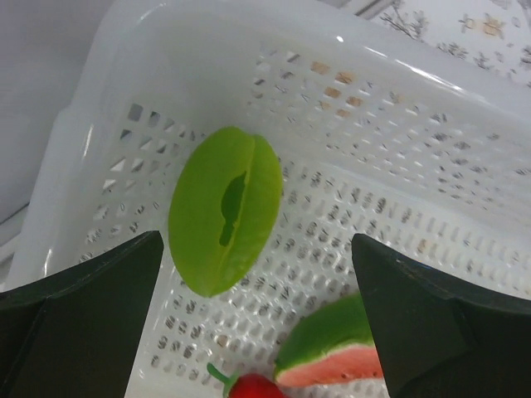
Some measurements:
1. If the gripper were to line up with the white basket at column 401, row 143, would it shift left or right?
right
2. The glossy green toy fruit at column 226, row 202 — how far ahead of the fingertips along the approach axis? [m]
0.023
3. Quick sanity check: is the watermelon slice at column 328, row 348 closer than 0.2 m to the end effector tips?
yes
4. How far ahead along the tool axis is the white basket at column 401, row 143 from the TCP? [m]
0.041
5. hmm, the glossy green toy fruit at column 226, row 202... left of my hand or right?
left
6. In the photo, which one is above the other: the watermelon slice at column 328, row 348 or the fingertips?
the fingertips
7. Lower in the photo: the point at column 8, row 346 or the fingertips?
the point at column 8, row 346
